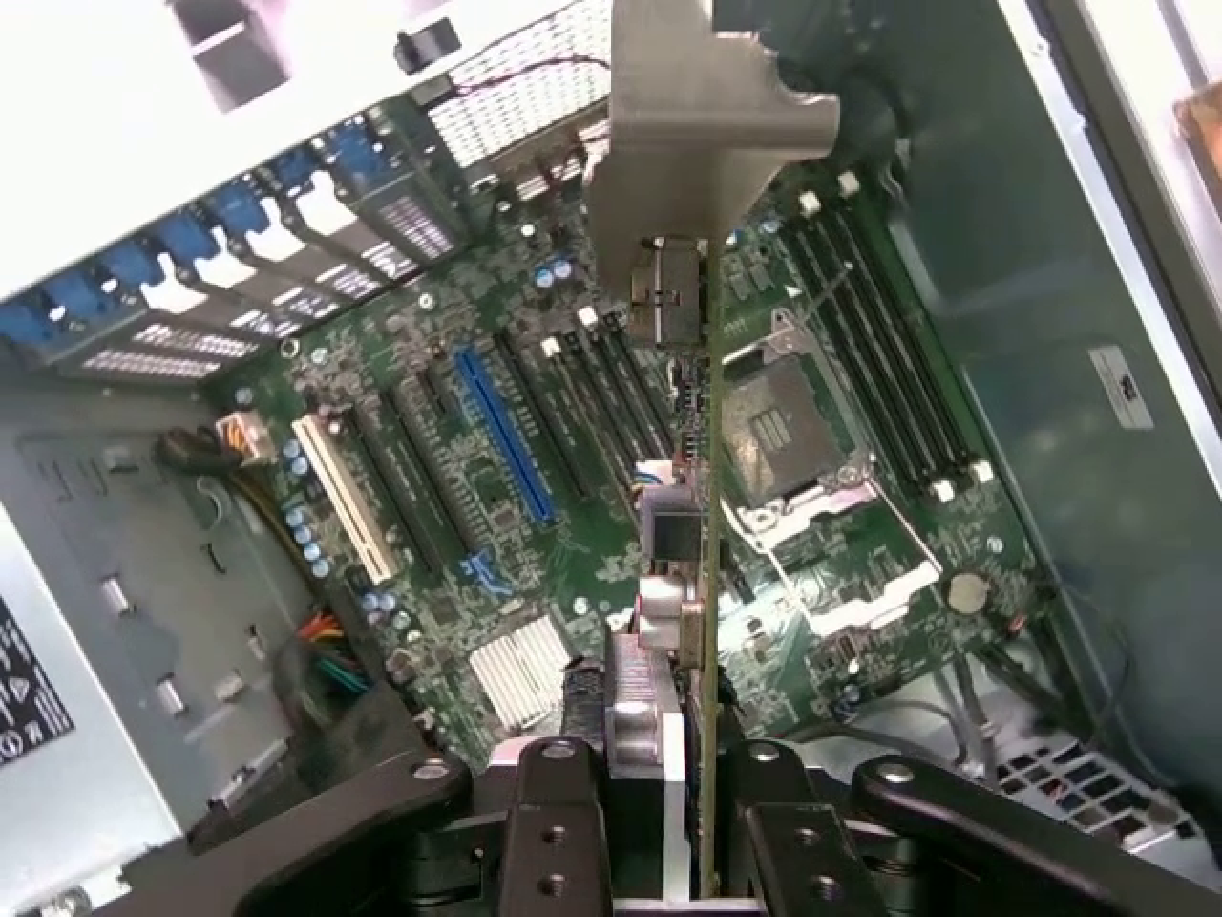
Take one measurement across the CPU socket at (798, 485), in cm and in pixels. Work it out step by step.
Physical size ≈ 7.5 cm
Edge pixels: (730, 522), (868, 448)
Size in the image = √((868 − 730)² + (522 − 448)²) = 157 px
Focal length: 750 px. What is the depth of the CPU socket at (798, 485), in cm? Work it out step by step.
Depth = focal length × physical size ÷ size in the image = 750 × 7.5 ÷ 157 = 35.8 cm
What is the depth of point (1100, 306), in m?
0.23
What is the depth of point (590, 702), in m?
0.13
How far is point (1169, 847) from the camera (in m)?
0.29
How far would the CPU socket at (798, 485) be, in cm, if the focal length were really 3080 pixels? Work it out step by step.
Depth = focal length × physical size ÷ size in the image = 3080 × 7.5 ÷ 157 = 147.1 cm
